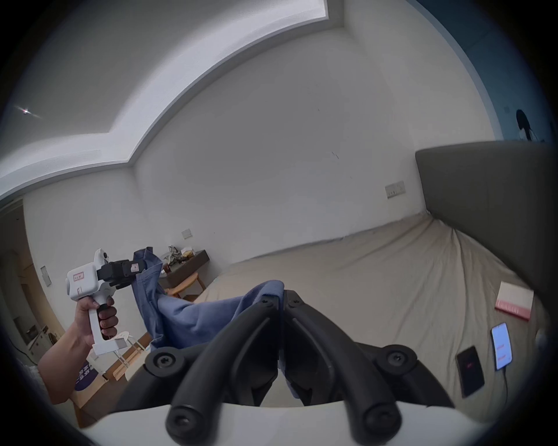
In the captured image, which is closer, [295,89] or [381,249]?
[381,249]

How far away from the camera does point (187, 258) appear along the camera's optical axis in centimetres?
164.0

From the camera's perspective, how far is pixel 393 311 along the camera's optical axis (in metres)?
0.473

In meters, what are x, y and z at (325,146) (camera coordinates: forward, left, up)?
(1.154, -0.359, 0.593)

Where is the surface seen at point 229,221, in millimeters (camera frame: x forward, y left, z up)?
(1597, 491, 19)

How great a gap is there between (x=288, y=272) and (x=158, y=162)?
6.638 feet

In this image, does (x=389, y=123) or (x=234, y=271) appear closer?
(x=389, y=123)

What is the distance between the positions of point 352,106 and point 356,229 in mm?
999

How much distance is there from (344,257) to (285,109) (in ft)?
3.970

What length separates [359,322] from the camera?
1.684 ft

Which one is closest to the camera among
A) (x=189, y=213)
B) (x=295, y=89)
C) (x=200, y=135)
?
(x=295, y=89)

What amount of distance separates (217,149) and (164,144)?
0.873 metres

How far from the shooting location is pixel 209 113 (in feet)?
4.271

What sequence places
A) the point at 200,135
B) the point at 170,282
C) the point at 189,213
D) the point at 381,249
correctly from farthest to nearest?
the point at 189,213, the point at 200,135, the point at 170,282, the point at 381,249

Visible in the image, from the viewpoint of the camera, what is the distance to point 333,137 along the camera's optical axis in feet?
3.666

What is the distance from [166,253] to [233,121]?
6.073ft

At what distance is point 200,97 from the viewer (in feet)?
4.155

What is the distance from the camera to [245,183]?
1.427 meters

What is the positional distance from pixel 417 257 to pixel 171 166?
2.363m

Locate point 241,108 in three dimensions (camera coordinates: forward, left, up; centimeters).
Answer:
(122.0, 33.4, 102.6)

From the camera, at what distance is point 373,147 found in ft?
3.440

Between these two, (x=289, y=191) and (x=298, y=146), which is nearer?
(x=298, y=146)

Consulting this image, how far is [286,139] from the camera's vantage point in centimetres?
121.6
